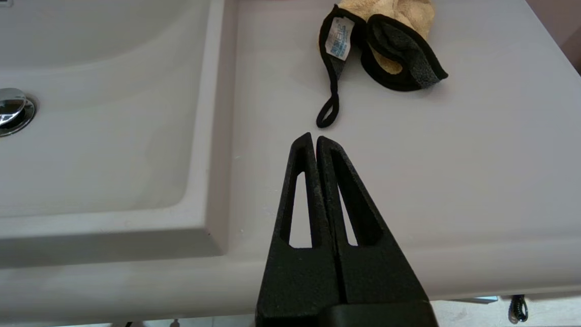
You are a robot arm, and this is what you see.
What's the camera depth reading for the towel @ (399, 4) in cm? I'd estimate 33.0 cm.
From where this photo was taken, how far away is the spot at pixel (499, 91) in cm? It's about 34.0 cm away.
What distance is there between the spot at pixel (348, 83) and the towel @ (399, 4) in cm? Close to 9.3 cm.
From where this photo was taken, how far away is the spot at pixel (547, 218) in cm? It's roughly 26.8 cm from the lens.
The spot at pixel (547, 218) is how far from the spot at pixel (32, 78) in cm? Approximately 62.2 cm.
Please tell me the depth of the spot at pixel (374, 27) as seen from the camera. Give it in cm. Roughly 31.5 cm.
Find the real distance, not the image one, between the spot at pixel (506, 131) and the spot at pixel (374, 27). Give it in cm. Looks like 16.4 cm.
